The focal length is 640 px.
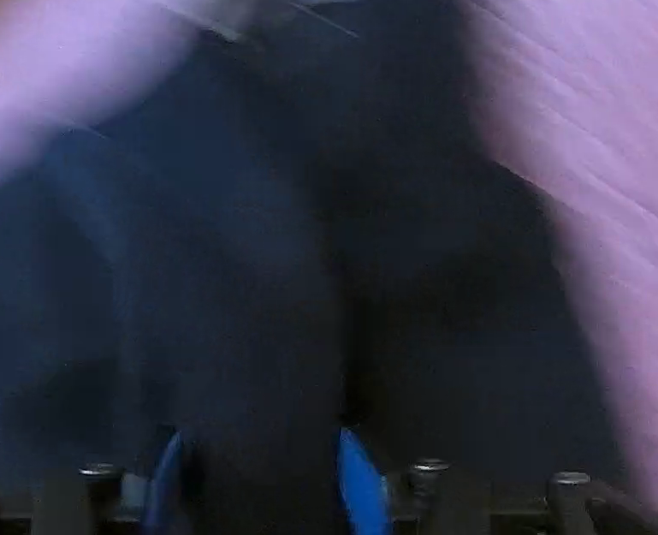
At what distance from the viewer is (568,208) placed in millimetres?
225

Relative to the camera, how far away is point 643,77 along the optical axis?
23.9 cm

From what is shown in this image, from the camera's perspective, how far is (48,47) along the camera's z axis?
0.552 metres

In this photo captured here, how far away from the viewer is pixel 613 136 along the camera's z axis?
23.7 centimetres

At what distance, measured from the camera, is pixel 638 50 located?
0.244 meters

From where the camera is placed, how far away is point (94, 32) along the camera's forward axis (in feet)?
1.665

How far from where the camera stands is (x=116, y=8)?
0.502m

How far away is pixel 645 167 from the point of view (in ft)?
0.742

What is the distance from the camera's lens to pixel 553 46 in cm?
26.7
